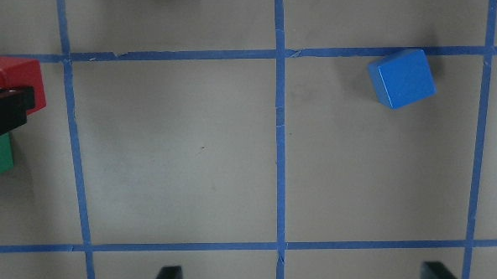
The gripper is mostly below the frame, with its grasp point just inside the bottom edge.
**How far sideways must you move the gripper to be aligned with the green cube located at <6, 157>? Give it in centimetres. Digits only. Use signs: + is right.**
-32.4

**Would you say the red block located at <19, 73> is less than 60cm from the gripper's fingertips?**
Yes.

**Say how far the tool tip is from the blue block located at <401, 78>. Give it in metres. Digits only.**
0.287

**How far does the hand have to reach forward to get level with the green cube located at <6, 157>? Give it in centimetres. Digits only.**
29.3

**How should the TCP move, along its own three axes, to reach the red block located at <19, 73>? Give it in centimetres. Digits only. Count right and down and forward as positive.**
-22.9, -9.1, 18.1

